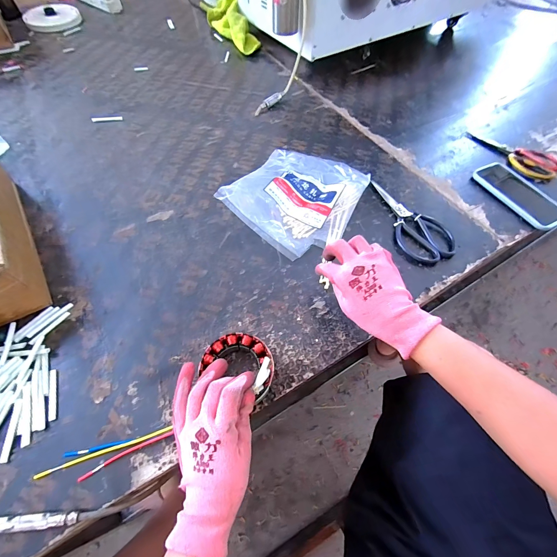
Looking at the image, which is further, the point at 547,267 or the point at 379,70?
the point at 547,267

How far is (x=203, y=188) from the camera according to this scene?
1.745 feet

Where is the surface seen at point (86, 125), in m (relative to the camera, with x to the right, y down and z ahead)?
(-0.425, -0.339, 0.630)

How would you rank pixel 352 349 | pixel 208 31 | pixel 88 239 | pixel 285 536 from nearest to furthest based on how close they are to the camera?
pixel 352 349 → pixel 88 239 → pixel 285 536 → pixel 208 31

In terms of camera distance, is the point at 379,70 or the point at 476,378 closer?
the point at 476,378

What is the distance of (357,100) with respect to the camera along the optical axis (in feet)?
2.37

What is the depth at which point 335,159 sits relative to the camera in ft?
1.94

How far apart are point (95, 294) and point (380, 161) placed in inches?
22.53

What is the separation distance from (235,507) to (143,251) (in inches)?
14.31

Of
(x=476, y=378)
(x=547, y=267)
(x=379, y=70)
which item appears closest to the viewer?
(x=476, y=378)

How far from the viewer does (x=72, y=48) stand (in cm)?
81.2

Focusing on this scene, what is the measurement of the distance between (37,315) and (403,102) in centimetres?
89.5

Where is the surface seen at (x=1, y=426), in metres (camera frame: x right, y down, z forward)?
(-0.308, 0.165, 0.317)

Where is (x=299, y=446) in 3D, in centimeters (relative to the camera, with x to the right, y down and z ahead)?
(6.0, 48.0, 80.2)

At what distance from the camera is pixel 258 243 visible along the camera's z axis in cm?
46.8

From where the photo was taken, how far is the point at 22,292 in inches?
13.97

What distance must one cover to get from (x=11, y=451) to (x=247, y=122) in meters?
0.68

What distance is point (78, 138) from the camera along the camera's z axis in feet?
1.98

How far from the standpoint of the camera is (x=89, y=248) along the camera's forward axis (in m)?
0.45

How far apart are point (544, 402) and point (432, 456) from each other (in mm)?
168

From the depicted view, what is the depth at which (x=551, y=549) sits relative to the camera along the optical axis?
11.50 inches

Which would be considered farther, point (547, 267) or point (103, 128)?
point (547, 267)

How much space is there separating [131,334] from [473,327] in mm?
1056
